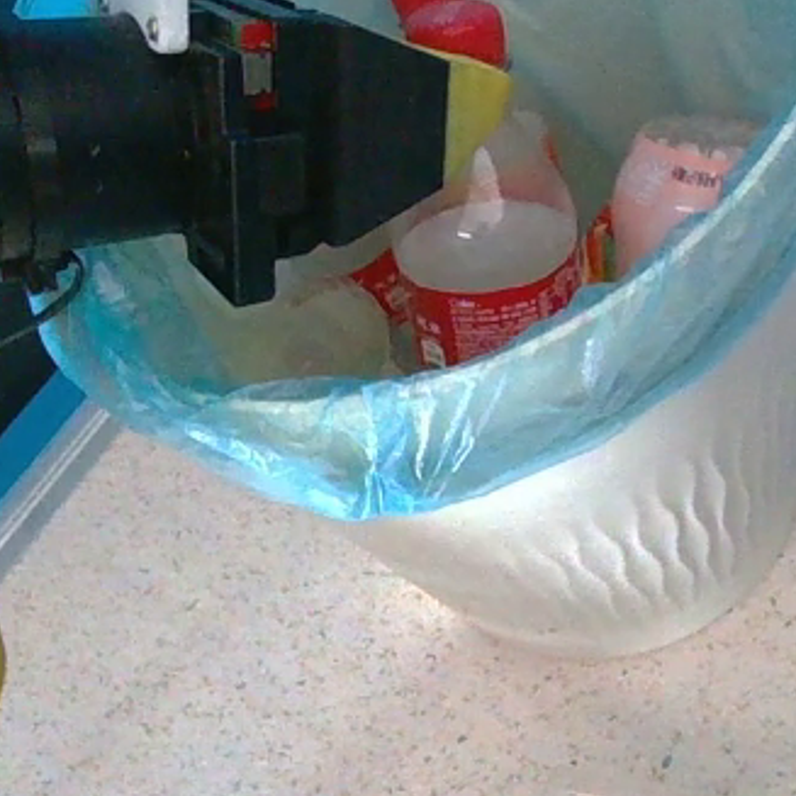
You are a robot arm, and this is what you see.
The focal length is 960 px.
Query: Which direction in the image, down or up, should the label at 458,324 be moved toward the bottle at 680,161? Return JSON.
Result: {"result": "up"}
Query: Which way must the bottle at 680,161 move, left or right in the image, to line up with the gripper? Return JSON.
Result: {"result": "left"}
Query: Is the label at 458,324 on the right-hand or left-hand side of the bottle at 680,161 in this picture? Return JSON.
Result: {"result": "left"}
